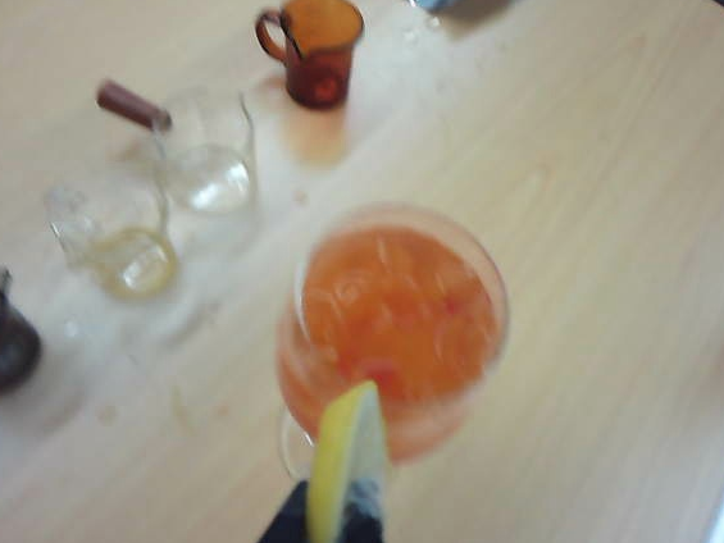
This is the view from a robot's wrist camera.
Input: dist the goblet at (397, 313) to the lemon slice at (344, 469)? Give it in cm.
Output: 10.3 centimeters
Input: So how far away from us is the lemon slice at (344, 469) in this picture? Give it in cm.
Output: 9.2 centimeters
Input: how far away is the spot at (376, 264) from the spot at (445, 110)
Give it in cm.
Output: 31.3 centimeters
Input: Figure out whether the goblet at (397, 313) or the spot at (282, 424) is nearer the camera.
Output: the goblet at (397, 313)
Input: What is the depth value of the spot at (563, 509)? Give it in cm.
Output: 34.6 centimeters
